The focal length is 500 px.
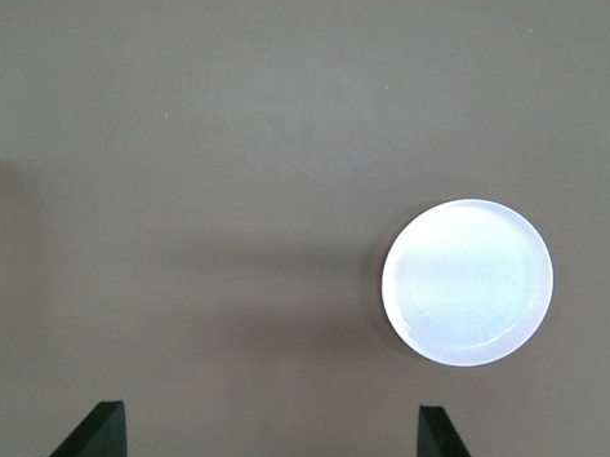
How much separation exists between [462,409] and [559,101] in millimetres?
360

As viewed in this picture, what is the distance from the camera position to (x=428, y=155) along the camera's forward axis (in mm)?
540

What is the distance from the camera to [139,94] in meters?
0.541

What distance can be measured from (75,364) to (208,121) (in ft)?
1.053

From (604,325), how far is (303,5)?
1.589ft

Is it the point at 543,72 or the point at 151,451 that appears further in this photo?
the point at 151,451

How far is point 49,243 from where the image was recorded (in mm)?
563

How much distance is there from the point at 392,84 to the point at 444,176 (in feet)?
0.371

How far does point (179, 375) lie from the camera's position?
577 mm

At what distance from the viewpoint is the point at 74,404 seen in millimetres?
584

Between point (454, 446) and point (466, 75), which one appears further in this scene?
point (466, 75)

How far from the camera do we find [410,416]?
22.62 inches

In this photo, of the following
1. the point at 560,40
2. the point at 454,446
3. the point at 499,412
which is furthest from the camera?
the point at 499,412

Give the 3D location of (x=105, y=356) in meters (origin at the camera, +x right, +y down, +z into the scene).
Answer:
(-0.232, 0.149, 0.577)

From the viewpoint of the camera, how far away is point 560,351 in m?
0.561

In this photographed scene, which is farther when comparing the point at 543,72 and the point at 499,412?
the point at 499,412

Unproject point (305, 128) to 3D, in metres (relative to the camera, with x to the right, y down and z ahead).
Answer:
(0.000, -0.108, 0.540)

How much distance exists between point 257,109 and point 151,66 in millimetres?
122

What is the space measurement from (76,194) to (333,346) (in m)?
0.335

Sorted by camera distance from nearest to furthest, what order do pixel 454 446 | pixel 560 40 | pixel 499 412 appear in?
1. pixel 454 446
2. pixel 560 40
3. pixel 499 412

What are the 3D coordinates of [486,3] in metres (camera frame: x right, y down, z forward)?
(0.190, -0.235, 0.520)

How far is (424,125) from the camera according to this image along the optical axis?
0.537 metres

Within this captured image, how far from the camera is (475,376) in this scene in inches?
22.32
